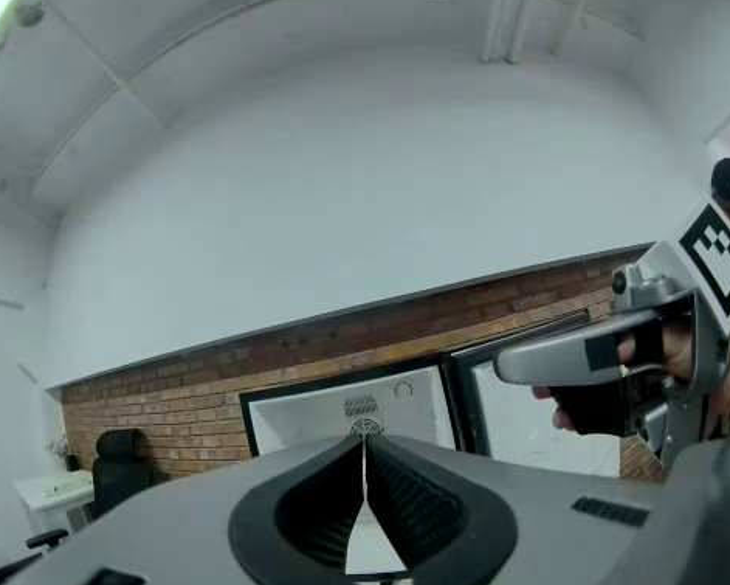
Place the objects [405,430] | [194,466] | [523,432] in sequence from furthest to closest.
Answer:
[194,466], [405,430], [523,432]

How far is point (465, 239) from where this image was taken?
76.0 centimetres

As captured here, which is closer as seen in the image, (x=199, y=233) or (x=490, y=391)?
(x=490, y=391)

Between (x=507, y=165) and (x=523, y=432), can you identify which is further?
(x=507, y=165)

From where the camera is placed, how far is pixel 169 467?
29.58 inches

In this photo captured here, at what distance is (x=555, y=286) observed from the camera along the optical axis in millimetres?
808

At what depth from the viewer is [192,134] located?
3.662 feet

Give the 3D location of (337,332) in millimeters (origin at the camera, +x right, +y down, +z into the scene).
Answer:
(-104, 148, 849)

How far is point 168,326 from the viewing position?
2.598 feet

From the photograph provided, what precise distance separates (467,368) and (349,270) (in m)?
0.519

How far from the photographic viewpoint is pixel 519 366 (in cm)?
12.8

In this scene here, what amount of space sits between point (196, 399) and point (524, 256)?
4.719 ft

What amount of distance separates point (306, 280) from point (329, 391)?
46.2 centimetres

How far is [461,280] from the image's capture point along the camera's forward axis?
2.383ft

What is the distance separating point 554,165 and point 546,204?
255 mm

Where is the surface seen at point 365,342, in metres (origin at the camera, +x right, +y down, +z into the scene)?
(0.000, 0.179, 0.829)

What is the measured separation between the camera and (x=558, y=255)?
718mm

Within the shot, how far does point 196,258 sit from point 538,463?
125.8 centimetres

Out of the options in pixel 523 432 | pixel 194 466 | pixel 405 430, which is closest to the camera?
pixel 523 432

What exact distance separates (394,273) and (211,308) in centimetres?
68.2

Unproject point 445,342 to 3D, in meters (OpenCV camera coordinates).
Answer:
(0.290, 0.174, 0.800)

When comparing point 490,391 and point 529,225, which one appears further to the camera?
point 529,225

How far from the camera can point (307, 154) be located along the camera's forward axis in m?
0.930
